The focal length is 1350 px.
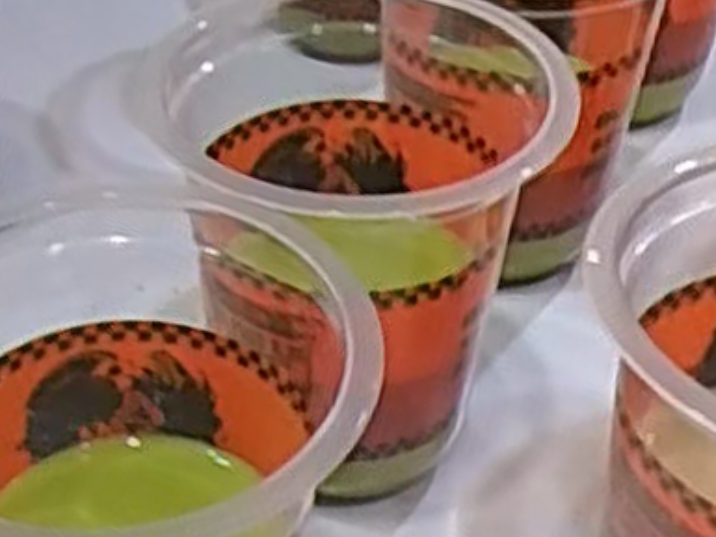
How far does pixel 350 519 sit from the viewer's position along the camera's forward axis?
1.090 ft

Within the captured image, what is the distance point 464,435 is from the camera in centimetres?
35.4

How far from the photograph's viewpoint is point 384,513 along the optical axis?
0.336 metres

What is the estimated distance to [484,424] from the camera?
35.9 centimetres

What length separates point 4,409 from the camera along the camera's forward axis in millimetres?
267

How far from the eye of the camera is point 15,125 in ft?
1.490
